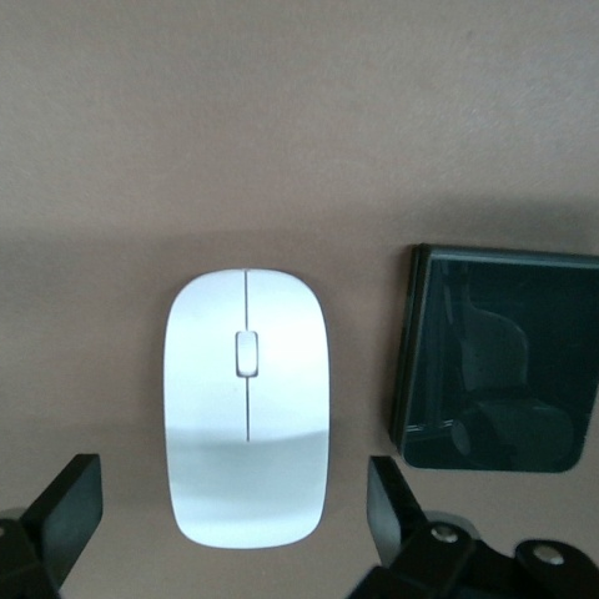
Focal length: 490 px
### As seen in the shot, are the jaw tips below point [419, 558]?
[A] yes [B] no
B

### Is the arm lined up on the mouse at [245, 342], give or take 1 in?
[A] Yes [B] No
B

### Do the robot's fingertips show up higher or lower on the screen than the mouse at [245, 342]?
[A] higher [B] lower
B

